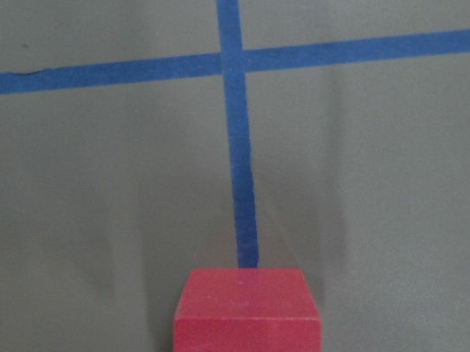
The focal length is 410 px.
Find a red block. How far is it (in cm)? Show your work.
Pixel: (231, 310)
Opposite edges: (176, 310), (316, 310)
Size in the image = 316 − 176 = 140 px
Physical size ≈ 4.7 cm
Depth = focal length × physical size ÷ size in the image = 410 × 4.7 ÷ 140 = 13.8 cm
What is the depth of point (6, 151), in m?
0.19
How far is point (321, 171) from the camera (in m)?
0.18
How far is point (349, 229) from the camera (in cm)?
18.5
